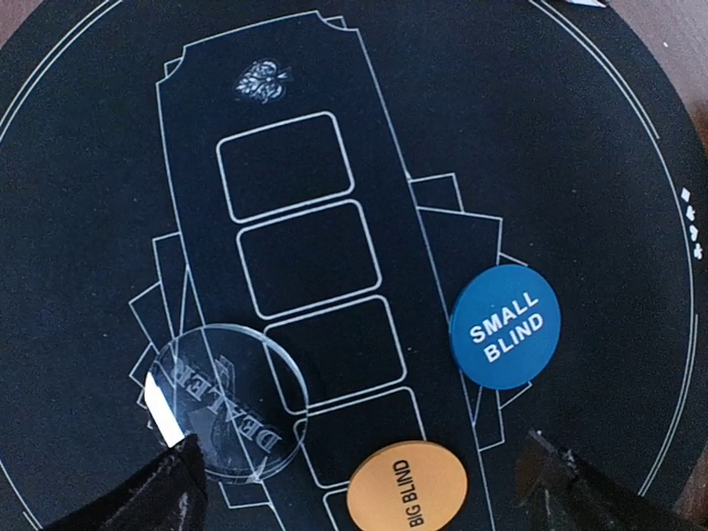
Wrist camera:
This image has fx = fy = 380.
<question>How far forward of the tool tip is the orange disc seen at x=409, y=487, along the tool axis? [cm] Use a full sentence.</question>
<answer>For the fingertips to be even with the orange disc seen at x=409, y=487, the arm must advance 2.0 cm.</answer>
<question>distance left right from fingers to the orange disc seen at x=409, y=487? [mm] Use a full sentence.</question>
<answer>The left-right offset of the orange disc seen at x=409, y=487 with respect to the end effector is 18 mm to the right.</answer>
